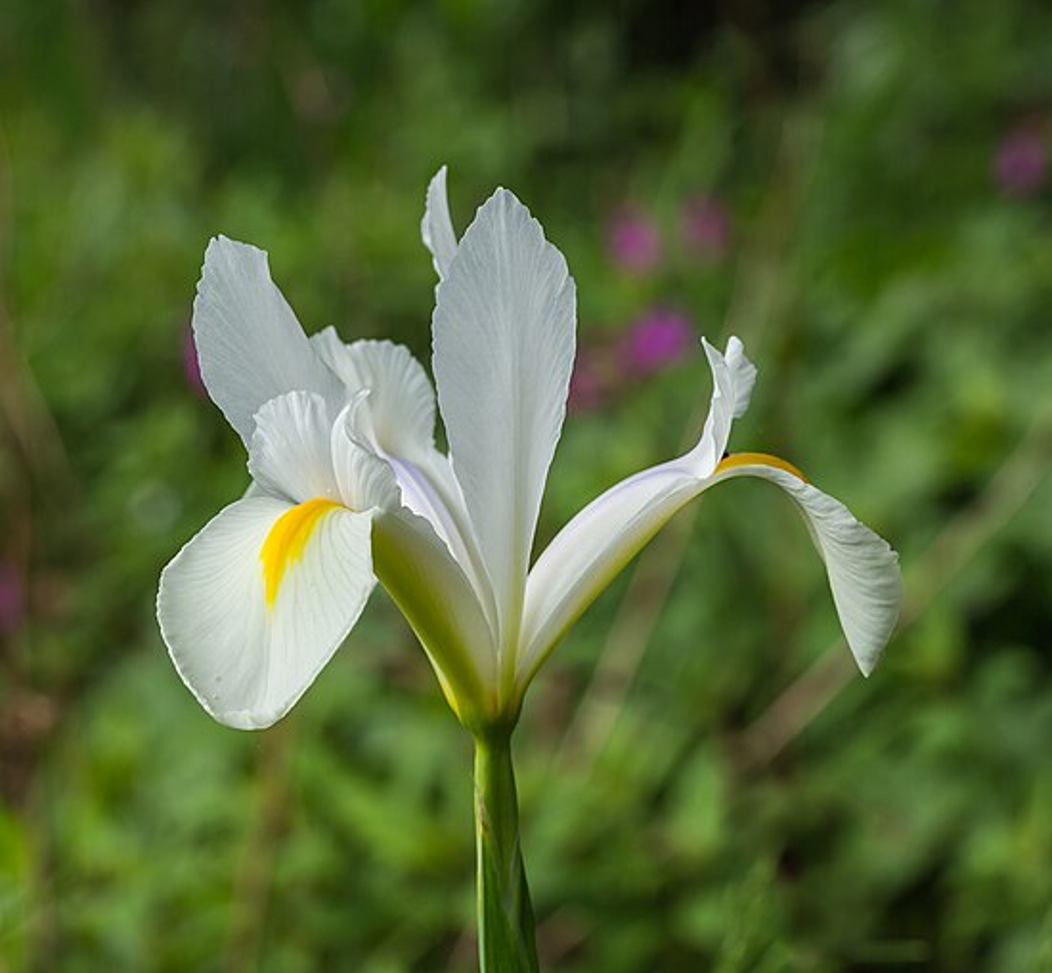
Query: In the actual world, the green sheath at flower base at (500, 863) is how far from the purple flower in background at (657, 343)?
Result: roughly 40.2 centimetres
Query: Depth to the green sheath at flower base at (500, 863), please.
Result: Looks like 29.6 centimetres.
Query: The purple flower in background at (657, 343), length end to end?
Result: That's around 2.2 centimetres.
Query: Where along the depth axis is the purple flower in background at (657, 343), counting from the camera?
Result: It's about 68.6 centimetres away.
